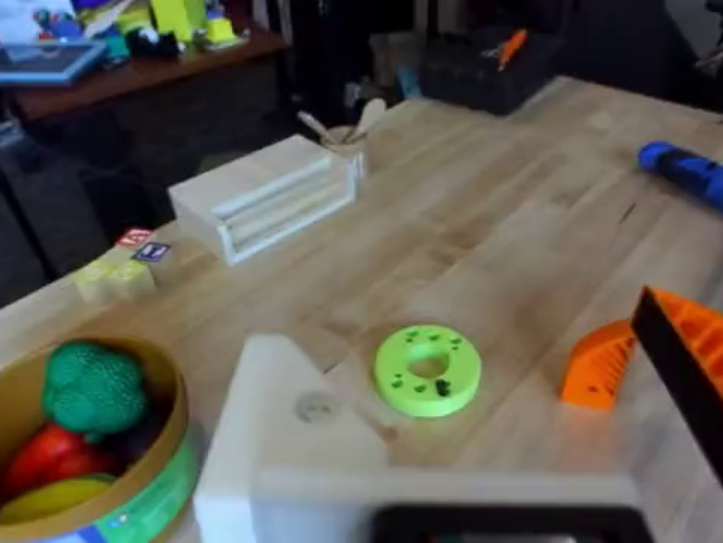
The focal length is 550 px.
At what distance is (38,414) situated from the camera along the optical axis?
0.387m

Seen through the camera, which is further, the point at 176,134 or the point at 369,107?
the point at 176,134

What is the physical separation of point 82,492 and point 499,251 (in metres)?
0.437

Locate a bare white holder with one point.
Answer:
(291, 439)

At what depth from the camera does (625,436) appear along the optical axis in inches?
16.09

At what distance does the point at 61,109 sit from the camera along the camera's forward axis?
123.6 cm

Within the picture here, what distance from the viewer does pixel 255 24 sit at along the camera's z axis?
61.71 inches

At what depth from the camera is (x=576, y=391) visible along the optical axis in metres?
0.425

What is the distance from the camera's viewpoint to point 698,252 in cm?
57.3

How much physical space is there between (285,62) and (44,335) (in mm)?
2175

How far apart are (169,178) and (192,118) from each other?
1.789ft

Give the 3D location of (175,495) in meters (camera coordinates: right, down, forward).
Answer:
(-0.117, 0.141, 0.351)

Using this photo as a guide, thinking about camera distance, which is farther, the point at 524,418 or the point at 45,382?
the point at 524,418

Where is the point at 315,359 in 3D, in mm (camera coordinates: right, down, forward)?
(-40, 78, 488)

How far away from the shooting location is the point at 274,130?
2515mm

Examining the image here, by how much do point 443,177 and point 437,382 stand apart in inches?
14.10

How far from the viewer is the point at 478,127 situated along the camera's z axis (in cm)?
82.2

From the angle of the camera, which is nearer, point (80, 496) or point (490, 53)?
point (80, 496)
